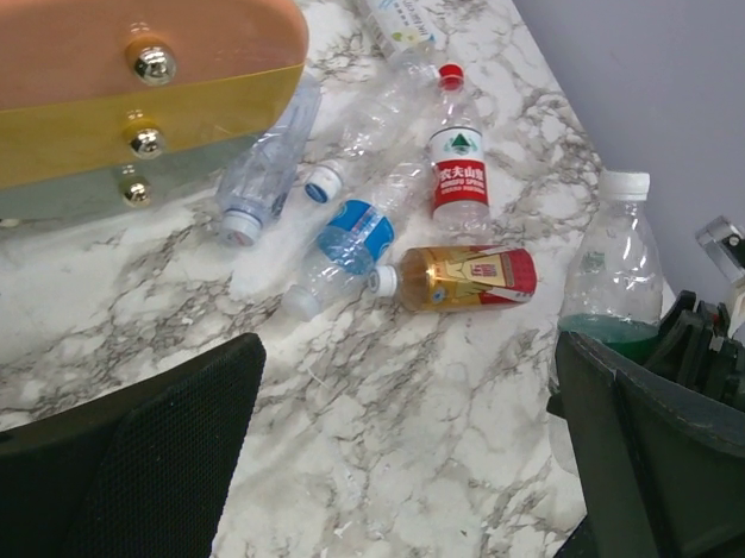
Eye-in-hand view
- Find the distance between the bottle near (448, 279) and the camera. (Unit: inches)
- 19.9 in from the camera.
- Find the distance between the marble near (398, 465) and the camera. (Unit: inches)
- 19.3 in from the camera.
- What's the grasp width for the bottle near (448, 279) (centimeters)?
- 6.4 cm, roughly.
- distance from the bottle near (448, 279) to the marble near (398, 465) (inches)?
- 7.3 in or so.
